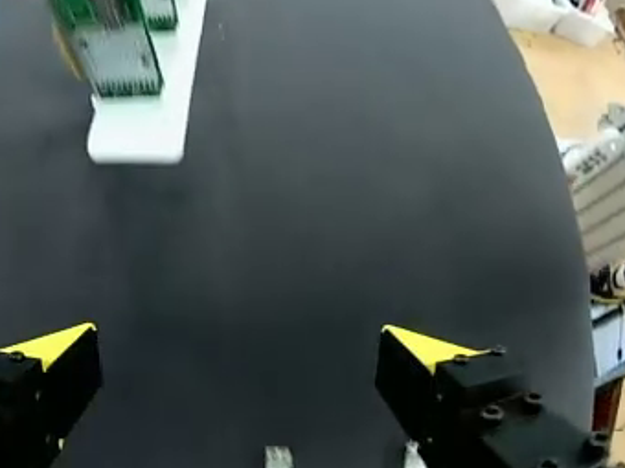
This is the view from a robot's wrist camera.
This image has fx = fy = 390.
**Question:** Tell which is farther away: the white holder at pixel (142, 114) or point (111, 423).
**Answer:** the white holder at pixel (142, 114)

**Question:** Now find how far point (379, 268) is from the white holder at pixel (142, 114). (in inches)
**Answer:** 8.8 in

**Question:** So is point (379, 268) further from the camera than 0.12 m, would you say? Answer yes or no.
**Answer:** yes

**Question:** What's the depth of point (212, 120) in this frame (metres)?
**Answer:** 0.296 m

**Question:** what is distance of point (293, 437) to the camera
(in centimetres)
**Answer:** 22.8 cm

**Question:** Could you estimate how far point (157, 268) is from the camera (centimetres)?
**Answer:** 25.0 cm

